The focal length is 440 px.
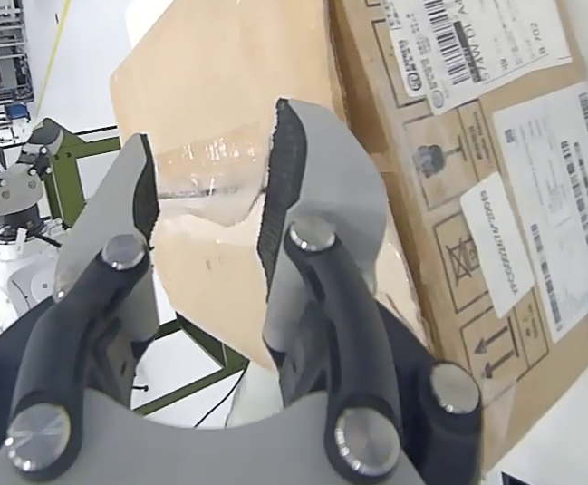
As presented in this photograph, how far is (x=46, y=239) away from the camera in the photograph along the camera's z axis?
0.53 m

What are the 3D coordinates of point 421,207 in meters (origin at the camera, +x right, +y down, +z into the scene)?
(0.043, -0.012, 0.159)

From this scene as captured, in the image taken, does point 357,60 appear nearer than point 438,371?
No

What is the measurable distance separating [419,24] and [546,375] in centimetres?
15.4

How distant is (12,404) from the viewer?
67mm

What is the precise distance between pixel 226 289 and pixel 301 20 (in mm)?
193

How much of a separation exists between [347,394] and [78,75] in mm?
4281

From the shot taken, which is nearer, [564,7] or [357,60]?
[357,60]

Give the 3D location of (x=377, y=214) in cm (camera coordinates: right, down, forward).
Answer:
(1.7, -0.6, 9.8)

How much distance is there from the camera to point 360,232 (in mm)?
97

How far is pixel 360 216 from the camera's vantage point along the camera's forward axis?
0.10m

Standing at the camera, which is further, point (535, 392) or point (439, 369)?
point (535, 392)

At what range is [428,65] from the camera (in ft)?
0.53

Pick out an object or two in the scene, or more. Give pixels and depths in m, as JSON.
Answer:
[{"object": "tape", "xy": [201, 186], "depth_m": 0.271}]

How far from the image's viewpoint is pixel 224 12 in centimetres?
18.8

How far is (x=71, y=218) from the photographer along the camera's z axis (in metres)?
0.85

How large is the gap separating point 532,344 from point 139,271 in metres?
0.18

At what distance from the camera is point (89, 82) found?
3.29 metres
